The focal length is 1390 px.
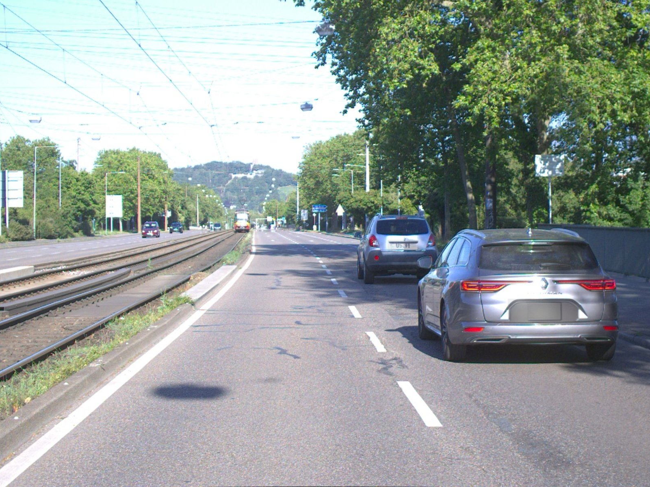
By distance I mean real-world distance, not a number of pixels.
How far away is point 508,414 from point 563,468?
8.34ft

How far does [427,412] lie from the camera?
11.2 metres

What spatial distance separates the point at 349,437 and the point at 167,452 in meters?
1.37

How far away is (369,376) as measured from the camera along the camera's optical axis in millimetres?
13771

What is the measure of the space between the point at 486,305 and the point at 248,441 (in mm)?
4577

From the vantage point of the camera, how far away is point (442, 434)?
1003 cm

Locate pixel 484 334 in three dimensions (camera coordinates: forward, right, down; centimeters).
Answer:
(1368, 156, 89)

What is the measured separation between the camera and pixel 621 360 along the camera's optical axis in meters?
14.4

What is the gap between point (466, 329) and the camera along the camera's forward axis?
14284 mm

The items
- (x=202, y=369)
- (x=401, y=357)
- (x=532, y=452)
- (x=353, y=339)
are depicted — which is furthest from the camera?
(x=353, y=339)

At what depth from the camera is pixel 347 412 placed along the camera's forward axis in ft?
36.5

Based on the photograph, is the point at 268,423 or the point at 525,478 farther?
the point at 268,423

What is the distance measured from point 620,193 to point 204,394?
38.6 m

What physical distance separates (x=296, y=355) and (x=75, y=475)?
767cm

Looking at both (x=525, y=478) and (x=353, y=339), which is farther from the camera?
(x=353, y=339)

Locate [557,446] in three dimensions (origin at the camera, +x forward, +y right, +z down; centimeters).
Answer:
(954, 159, 138)

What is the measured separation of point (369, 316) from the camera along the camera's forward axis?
22426 mm

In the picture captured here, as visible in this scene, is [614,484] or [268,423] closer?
[614,484]

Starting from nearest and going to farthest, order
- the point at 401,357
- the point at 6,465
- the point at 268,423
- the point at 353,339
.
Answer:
1. the point at 6,465
2. the point at 268,423
3. the point at 401,357
4. the point at 353,339

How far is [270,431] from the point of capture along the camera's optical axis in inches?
400

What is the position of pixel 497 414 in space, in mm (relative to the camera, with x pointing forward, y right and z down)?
(11081, 1370, 1348)

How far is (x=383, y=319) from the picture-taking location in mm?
21945

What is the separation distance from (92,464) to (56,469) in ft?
0.74
